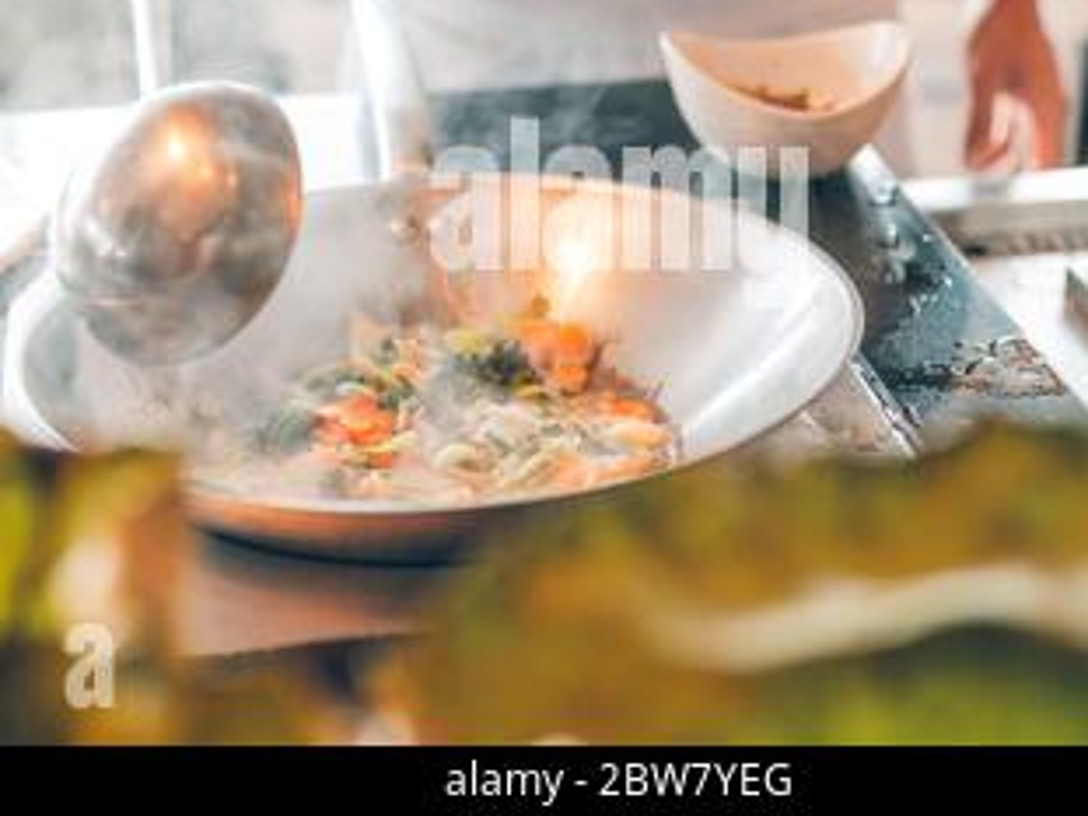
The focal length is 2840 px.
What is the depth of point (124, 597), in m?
0.830
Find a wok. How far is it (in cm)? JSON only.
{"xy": [467, 260], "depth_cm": 136.1}
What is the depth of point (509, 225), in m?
1.357
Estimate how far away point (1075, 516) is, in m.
0.779
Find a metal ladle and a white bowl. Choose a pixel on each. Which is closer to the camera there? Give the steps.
Metal ladle: at (176, 201), depth ≈ 116.4 cm
White bowl: at (788, 68), depth ≈ 160.1 cm
Depths: 116.4 < 160.1
Closer to the camera: metal ladle
